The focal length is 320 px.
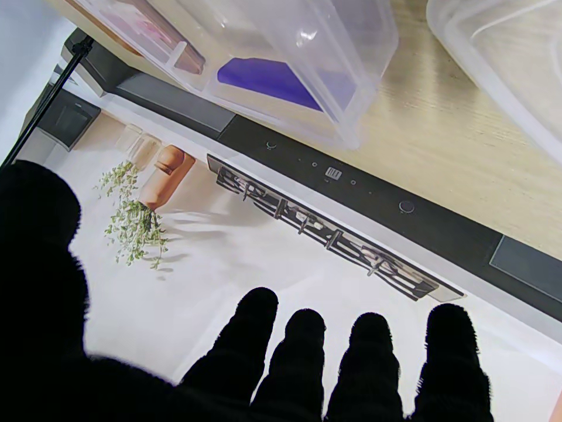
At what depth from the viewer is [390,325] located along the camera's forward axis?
466 mm

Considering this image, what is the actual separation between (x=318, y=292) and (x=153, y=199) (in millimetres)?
372

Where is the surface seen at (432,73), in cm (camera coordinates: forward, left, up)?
(19.9, -8.9, 8.2)

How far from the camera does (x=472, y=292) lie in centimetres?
42.3

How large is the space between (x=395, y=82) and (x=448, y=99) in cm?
3.5

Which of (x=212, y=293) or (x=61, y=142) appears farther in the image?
(x=61, y=142)

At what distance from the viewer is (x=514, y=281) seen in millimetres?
422

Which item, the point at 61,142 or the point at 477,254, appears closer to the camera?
the point at 477,254

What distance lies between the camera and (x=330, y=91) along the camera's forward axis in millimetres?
139

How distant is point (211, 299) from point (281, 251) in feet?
0.485

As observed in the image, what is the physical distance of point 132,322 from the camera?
0.561 metres

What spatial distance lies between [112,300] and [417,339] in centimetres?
52.6

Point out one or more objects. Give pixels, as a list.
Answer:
- container (283,58)
- clear lid (547,77)

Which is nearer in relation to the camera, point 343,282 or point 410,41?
point 410,41

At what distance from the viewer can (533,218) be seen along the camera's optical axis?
0.299 meters

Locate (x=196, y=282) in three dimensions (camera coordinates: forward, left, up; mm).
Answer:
(554, 149, -127)

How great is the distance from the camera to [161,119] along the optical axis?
0.670 meters

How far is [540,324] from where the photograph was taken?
1.312 ft
